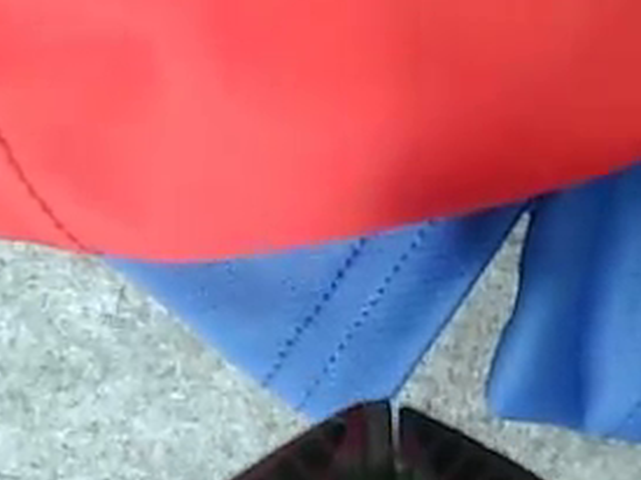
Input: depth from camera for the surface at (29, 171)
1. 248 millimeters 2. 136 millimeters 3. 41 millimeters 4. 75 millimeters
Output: 2
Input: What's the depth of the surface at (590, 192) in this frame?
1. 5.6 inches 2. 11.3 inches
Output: 1
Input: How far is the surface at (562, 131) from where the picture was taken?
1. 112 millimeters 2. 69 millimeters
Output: 1
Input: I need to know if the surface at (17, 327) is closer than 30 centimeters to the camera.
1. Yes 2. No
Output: 1
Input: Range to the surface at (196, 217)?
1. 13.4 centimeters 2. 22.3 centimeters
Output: 1
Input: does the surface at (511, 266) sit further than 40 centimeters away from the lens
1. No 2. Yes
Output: 1
